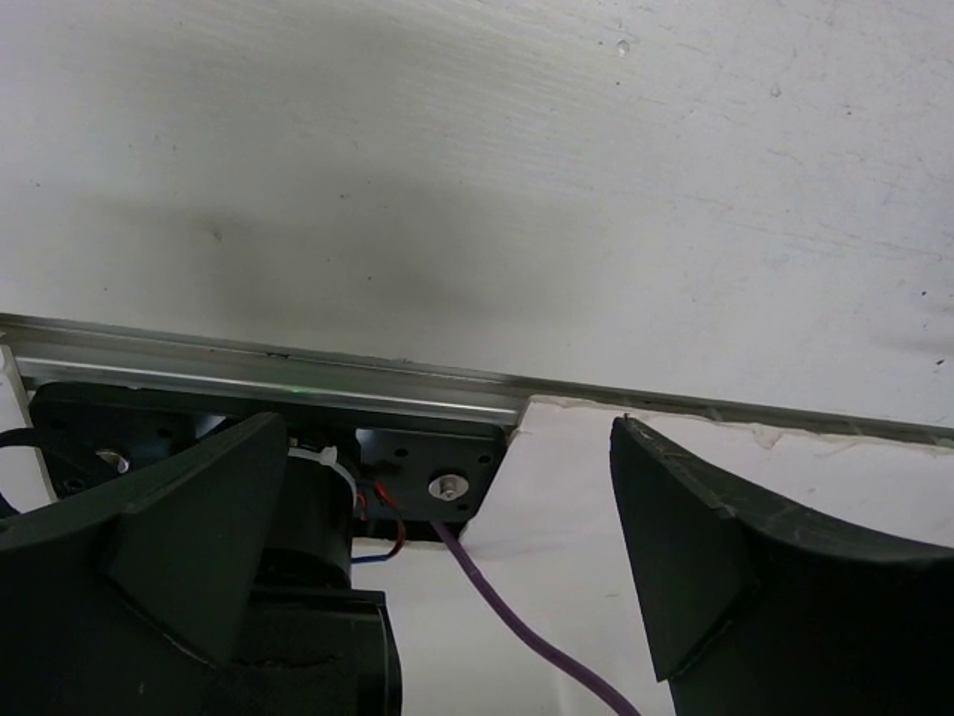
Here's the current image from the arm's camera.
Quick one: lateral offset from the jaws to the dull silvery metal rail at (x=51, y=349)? Left 15.3 cm.
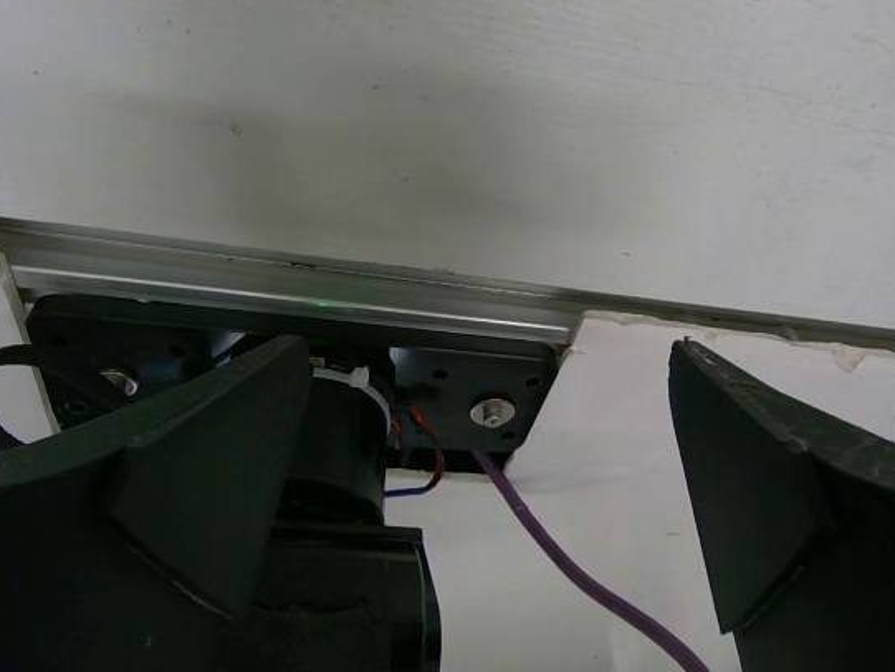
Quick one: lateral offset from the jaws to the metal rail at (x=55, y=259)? Left 15.0 cm.
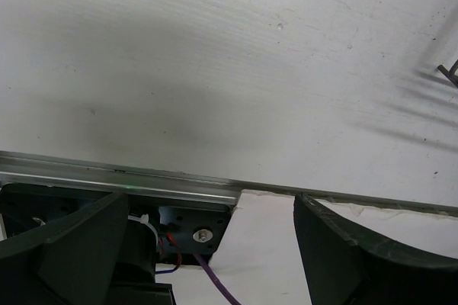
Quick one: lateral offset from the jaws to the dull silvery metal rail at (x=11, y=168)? Left 15.9 cm.
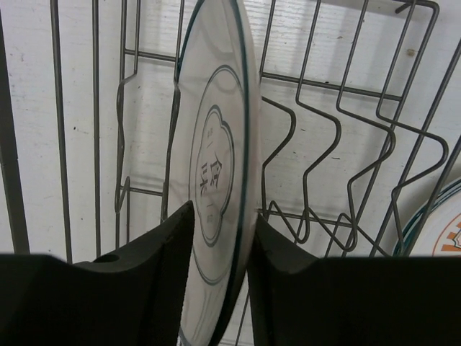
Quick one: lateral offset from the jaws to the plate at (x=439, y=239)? Right 19.8 cm.
